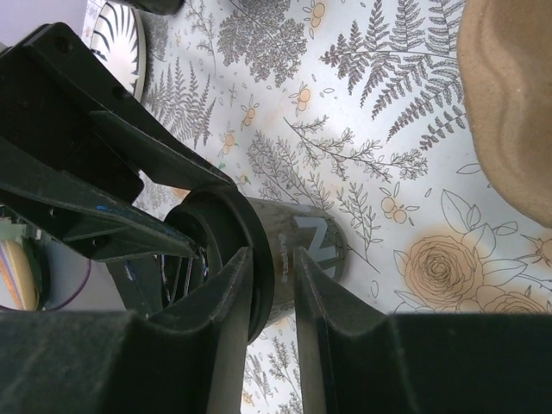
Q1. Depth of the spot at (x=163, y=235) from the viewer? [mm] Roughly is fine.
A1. 164 mm.

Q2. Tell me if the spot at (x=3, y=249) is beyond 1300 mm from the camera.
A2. No.

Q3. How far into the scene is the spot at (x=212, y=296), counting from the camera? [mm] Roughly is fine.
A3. 89 mm.

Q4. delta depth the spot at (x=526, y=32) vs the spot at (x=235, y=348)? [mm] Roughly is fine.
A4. 32 mm.

